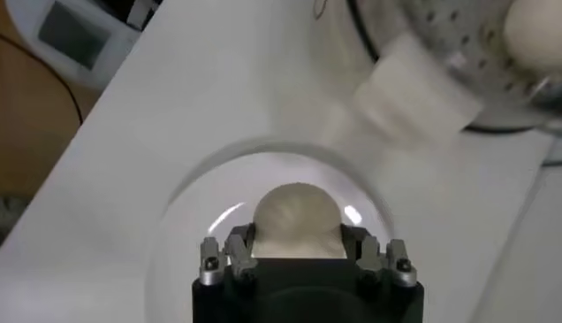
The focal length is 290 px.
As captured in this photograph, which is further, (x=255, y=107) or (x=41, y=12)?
(x=41, y=12)

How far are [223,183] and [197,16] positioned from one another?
222mm

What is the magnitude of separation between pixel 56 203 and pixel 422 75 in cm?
41.3

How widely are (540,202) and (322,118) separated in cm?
36.4

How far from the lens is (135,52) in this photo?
0.37m

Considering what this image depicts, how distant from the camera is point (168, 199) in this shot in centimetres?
36.9

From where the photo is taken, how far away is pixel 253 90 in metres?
0.39

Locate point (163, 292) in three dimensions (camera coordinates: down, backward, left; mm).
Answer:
(160, -358, 144)

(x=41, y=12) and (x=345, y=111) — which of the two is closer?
(x=345, y=111)

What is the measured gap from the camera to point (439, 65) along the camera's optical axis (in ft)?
0.68

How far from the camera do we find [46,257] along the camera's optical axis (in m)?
0.35

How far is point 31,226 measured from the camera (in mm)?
346

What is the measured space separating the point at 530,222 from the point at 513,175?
7.6 centimetres

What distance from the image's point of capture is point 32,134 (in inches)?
41.70

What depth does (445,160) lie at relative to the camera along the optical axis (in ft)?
1.39

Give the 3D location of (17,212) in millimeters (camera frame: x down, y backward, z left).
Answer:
(178, -1020, 918)

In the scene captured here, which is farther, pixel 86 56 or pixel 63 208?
pixel 86 56

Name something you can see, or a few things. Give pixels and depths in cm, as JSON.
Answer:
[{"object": "steamer", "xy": [458, 34], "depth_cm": 27.4}]
